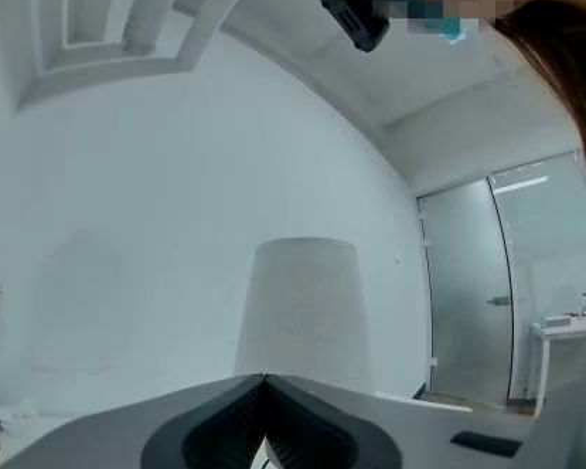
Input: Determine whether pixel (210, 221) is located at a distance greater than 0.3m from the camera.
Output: Yes
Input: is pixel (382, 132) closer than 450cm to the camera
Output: Yes
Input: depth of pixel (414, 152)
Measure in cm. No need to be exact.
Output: About 262cm
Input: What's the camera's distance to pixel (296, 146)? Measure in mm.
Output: About 1107mm
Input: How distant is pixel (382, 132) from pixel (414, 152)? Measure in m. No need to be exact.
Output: About 0.50m
